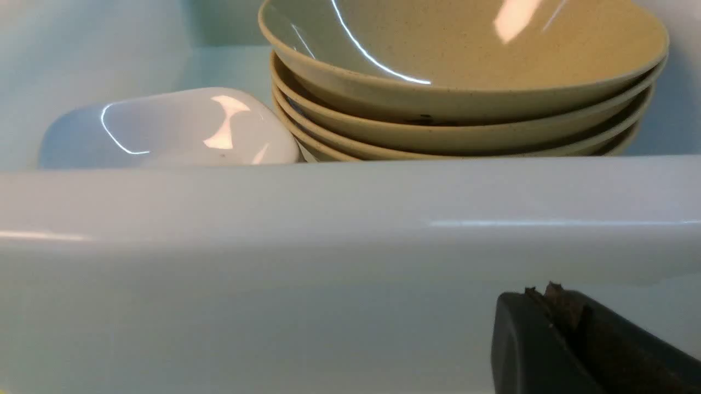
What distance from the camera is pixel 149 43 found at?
46.0cm

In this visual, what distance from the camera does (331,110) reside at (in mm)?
246

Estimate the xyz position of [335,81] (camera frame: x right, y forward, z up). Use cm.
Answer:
(-0.8, 23.6, 5.8)

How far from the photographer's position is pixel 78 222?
13.6cm

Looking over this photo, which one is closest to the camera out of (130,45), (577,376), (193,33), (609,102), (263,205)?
(577,376)

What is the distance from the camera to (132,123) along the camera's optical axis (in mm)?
299

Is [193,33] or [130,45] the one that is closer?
[130,45]

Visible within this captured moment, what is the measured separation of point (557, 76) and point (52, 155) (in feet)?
1.01

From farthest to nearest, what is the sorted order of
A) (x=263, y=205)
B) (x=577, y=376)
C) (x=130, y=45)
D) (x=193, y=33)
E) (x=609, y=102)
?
(x=193, y=33) → (x=130, y=45) → (x=609, y=102) → (x=263, y=205) → (x=577, y=376)

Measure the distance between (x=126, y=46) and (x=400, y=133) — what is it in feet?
0.95

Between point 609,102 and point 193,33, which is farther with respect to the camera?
point 193,33

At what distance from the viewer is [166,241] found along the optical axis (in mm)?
137

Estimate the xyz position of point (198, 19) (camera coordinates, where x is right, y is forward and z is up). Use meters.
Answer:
(-0.178, 0.575, 0.213)

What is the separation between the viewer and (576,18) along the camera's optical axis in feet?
1.07

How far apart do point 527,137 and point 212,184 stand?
156 mm

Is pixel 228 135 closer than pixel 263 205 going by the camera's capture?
No

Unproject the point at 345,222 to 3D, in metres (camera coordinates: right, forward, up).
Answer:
(-0.002, 0.139, -0.006)

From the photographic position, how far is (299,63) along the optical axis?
0.24 meters

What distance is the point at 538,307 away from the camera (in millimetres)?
103

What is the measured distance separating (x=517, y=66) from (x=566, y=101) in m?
0.14

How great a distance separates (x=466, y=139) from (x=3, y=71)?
0.798ft

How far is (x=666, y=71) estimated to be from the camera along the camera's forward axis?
278 mm
